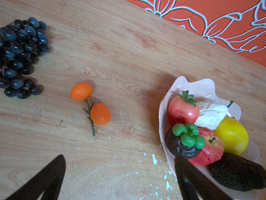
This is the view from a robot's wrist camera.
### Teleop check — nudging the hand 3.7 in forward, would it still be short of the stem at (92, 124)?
yes

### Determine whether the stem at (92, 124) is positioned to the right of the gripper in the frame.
no

